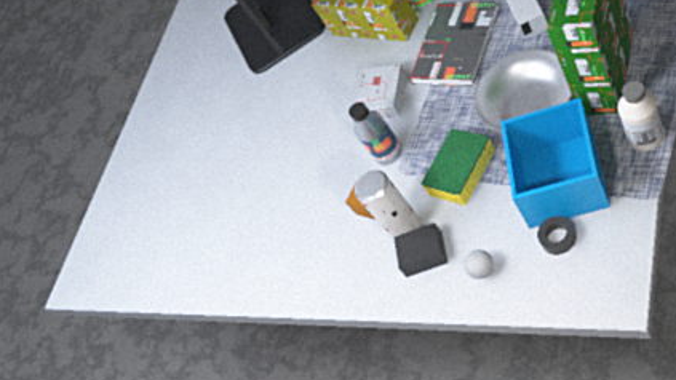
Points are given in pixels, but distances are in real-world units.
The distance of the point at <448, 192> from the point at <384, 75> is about 1 ft.
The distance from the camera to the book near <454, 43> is 5 ft.
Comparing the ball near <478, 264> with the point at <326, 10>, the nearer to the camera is the ball near <478, 264>.
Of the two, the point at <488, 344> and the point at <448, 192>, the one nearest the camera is the point at <448, 192>.
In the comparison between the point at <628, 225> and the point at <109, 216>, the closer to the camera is the point at <628, 225>.
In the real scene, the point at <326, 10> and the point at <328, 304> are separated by 2 ft, point to point.
